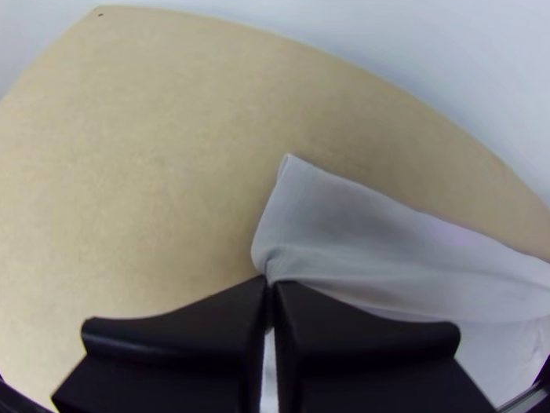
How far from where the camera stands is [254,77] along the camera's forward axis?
210 mm

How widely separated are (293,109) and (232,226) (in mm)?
110

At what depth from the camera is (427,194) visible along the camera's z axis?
0.219 meters

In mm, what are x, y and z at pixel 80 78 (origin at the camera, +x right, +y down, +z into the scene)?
(-160, -108, 163)

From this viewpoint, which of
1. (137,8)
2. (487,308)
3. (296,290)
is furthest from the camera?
(137,8)

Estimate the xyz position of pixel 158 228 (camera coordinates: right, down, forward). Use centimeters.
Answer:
(-6.5, 1.2, 14.2)

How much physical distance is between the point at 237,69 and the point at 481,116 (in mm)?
347

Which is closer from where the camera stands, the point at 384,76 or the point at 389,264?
the point at 389,264

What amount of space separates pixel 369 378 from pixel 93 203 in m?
0.160

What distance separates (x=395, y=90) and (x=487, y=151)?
0.625 feet

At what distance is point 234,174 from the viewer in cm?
16.9

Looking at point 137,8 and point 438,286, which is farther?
point 137,8

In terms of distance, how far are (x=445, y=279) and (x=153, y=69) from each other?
0.971ft

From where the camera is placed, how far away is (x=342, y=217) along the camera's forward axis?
6.93 inches

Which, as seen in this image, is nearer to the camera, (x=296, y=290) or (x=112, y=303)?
(x=296, y=290)

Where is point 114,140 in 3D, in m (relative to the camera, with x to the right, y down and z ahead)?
(-0.105, -0.044, 0.153)

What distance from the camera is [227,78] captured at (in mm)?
201

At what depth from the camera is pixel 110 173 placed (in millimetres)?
144

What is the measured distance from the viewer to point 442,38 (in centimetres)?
21.7

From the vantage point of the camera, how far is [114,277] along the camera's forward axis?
124 mm

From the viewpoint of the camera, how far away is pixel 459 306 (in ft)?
0.610

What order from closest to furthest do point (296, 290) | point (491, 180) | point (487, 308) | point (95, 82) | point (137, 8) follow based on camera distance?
point (296, 290) → point (95, 82) → point (487, 308) → point (137, 8) → point (491, 180)

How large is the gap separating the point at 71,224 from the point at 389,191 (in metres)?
0.226
